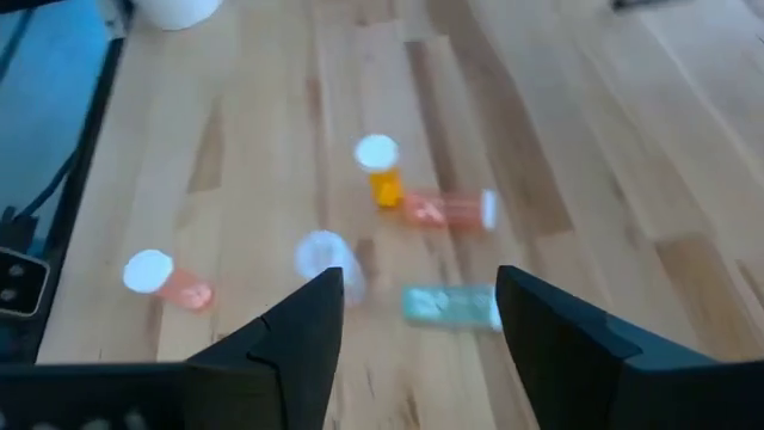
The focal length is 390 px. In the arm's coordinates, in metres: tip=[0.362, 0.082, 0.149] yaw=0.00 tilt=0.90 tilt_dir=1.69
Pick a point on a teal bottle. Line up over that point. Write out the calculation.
Teal bottle: at (450, 303)
Spot straight below the gripper: (444, 369)
Error right in the picture ~ 0.007 m
Error up in the picture ~ 0.041 m
Picture right, in the arm's axes = (cos(yaw), sin(yaw)) = (cos(0.00), sin(0.00)) = (1.000, 0.000)
Picture up, in the arm's axes = (-sin(yaw), cos(yaw)) = (0.000, 1.000)
Move = error right * picture right + error up * picture up = 0.007 * (1.000, 0.000) + 0.041 * (0.000, 1.000) = (0.007, 0.041) m
New position = tip + move = (0.362, 0.082) + (0.007, 0.041) = (0.369, 0.123) m
Length of the move = sqrt(0.007**2 + 0.041**2) = 0.042 m
Lined up to begin with (within 0.02 m)? 0.042 >= 0.02, so no
